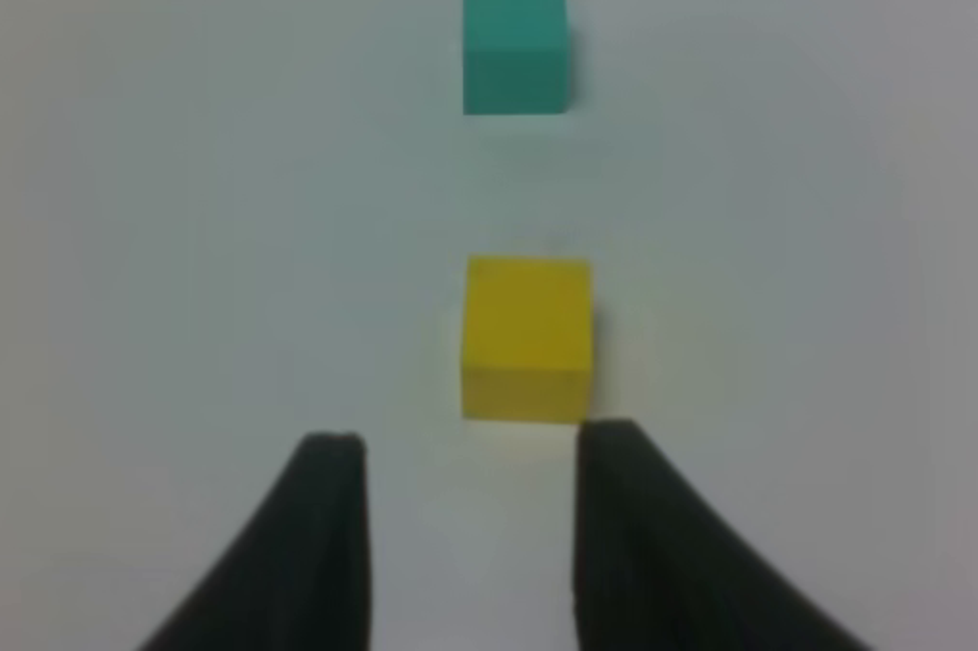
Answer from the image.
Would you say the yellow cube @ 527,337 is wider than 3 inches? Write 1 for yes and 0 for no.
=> 0
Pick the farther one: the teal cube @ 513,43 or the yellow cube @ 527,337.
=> The teal cube.
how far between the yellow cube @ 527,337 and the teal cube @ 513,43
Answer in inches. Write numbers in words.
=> Five inches.
